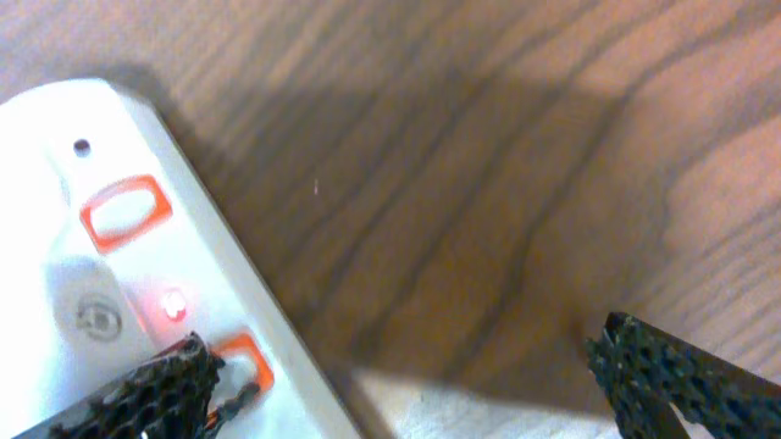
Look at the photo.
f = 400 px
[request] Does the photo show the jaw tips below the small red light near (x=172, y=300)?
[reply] yes
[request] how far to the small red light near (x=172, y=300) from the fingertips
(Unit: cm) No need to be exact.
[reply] 6 centimeters
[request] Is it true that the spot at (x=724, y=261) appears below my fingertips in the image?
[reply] no
